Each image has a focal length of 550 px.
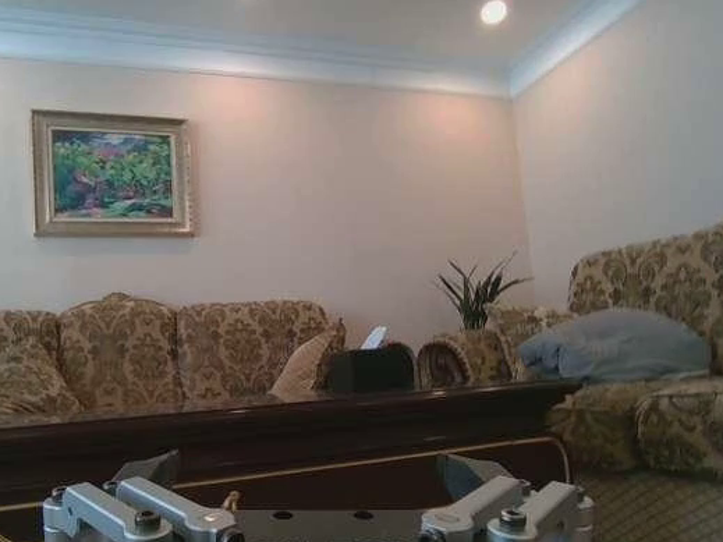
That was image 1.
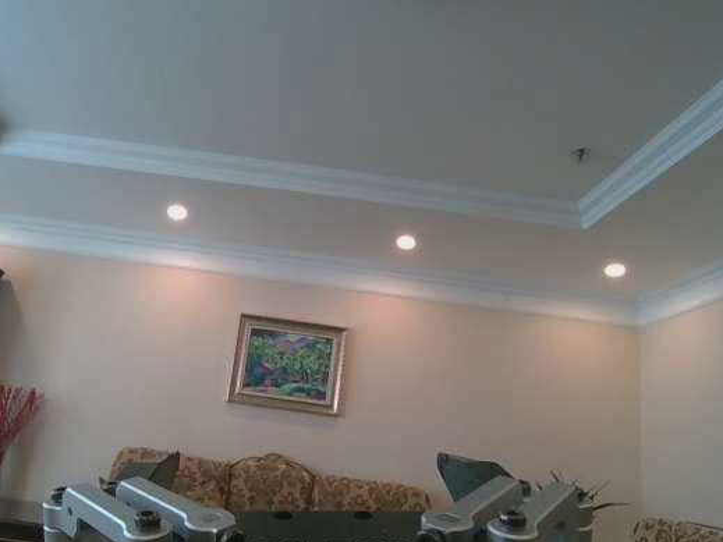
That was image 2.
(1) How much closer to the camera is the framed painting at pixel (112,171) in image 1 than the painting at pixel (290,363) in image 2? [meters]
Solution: 1.08 m.
